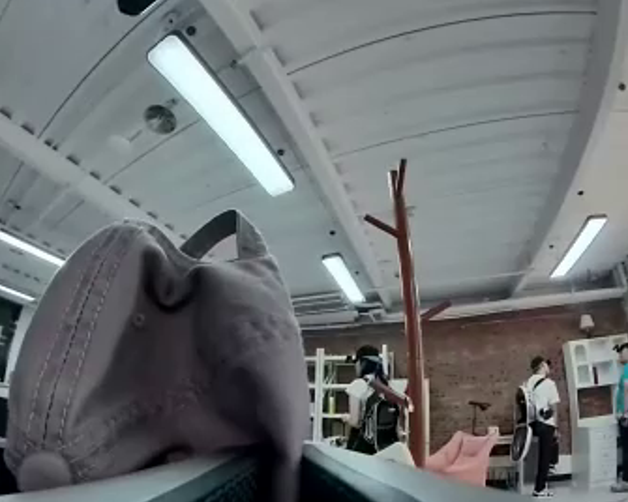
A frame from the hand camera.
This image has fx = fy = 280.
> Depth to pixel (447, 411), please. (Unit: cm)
353.5 centimeters.
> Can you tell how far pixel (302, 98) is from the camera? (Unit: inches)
71.4 inches.
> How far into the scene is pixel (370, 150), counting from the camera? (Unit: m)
2.175 meters.
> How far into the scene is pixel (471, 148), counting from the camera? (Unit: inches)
81.5 inches.
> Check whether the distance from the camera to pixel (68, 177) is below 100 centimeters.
No.
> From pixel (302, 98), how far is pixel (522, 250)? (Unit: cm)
308.4 centimeters.
